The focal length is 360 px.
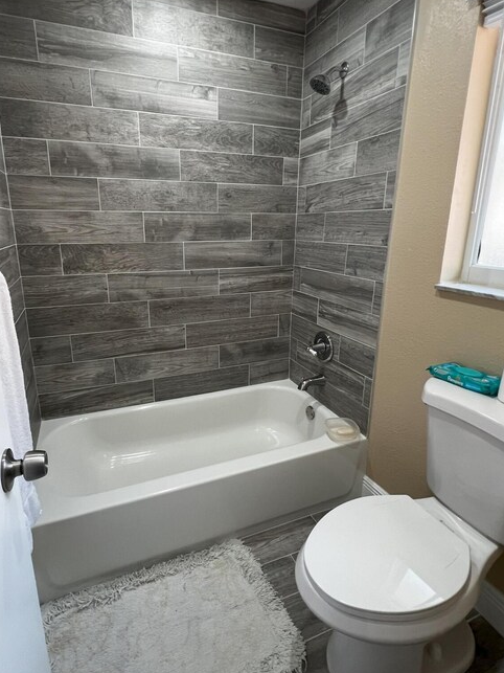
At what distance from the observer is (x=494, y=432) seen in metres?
1.15

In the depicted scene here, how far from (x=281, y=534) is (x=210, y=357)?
3.35ft

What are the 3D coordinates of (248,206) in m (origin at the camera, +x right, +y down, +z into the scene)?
(-0.03, -0.76, 2.09)

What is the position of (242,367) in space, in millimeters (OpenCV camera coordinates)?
(-73, 197, 2388)

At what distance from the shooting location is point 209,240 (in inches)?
80.8

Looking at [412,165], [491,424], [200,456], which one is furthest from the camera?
[200,456]

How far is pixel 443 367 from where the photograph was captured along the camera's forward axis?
1.36m

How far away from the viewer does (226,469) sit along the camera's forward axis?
5.24 feet

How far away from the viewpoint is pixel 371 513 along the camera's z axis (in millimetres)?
1262

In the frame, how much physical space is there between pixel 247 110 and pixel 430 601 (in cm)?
218

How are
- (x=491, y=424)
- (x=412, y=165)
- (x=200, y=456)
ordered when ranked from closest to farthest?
(x=491, y=424)
(x=412, y=165)
(x=200, y=456)

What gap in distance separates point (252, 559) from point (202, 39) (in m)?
2.45

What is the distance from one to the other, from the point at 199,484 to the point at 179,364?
837 mm

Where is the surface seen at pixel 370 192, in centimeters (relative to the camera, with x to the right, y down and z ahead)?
(53, -66, 165)

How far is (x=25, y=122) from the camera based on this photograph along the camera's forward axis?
1553mm

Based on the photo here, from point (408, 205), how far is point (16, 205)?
1.75 meters

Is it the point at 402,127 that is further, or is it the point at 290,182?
the point at 290,182

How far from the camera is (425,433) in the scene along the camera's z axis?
1.58 meters

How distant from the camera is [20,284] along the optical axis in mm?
1694

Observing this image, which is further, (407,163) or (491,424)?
(407,163)

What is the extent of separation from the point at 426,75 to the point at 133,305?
166 cm

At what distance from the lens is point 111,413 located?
2.05 metres

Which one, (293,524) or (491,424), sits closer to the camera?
(491,424)
